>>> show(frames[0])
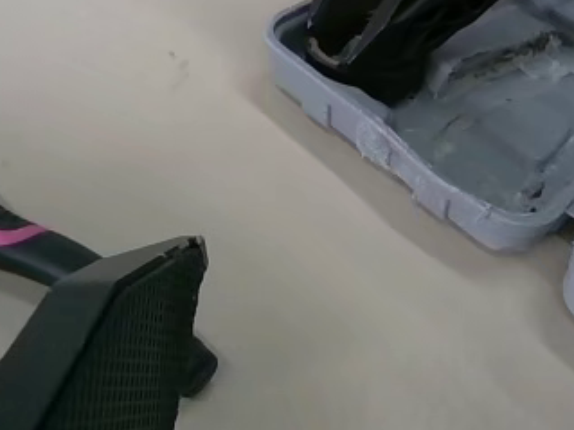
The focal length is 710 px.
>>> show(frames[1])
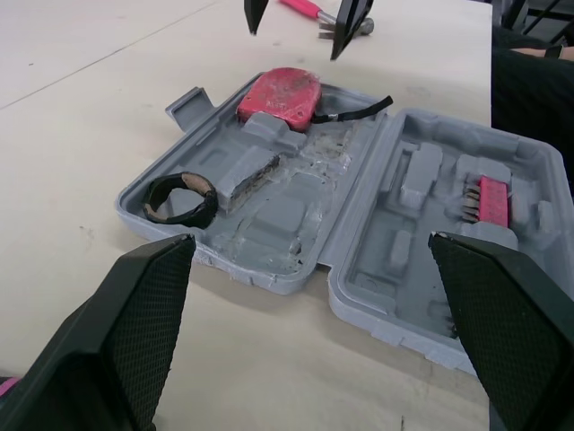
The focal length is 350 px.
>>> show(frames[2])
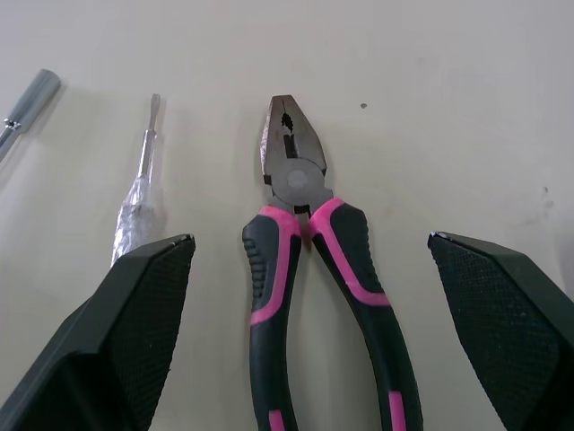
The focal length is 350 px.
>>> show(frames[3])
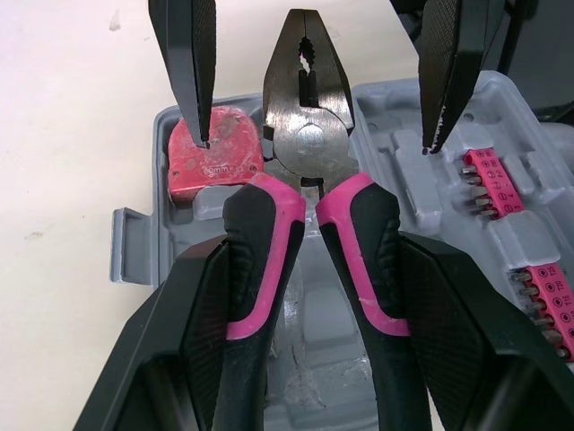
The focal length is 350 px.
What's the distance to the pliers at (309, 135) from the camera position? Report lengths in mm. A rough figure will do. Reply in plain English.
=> Looks like 104 mm.
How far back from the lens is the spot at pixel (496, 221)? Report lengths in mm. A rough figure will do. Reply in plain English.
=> It's 201 mm away.
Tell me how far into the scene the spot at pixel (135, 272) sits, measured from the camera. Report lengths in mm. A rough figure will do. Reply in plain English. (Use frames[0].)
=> It's roughly 86 mm from the lens.
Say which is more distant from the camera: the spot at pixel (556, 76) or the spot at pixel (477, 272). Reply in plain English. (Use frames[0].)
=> The spot at pixel (556, 76) is farther.
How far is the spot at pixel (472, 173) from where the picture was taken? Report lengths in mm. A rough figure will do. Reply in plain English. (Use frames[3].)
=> Around 218 mm.
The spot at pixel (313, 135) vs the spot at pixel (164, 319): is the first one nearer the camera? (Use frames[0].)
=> no
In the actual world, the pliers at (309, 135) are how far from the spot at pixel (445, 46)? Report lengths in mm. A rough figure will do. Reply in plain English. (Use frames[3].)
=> It comes to 45 mm.
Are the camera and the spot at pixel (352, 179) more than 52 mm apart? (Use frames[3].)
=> yes
